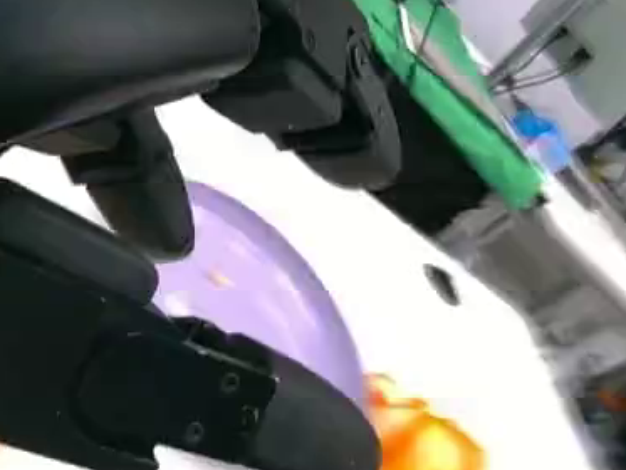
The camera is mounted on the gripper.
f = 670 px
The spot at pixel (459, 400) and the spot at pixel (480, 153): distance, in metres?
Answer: 0.552 metres
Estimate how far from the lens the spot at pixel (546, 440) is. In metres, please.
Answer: 0.670 metres
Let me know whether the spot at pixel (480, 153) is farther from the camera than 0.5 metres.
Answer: yes
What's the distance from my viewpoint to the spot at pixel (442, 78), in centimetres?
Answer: 101.3 centimetres
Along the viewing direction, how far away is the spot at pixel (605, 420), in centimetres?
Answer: 267.7 centimetres
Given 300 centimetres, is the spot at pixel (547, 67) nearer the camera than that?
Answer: yes
